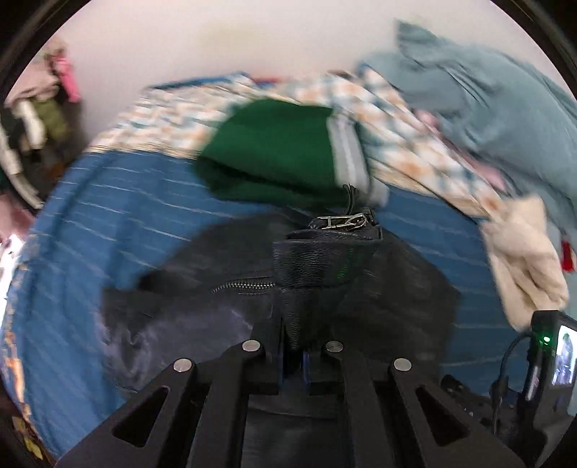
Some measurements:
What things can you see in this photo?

A dark garment with a zip, a green folded cloth, a patterned blanket, blue and cream fabrics, and a black gripper.

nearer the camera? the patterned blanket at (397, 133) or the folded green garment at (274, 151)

The folded green garment.

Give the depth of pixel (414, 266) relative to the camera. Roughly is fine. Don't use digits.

Thirty centimetres.

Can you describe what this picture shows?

A dark zip-up garment is spread on a blue-covered bed, with part of it bunched up at the gripper's black jaws and other fabrics lying behind it.

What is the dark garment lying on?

A blue bed cover

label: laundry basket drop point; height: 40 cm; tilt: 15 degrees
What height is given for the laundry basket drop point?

40 cm

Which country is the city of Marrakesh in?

Morocco

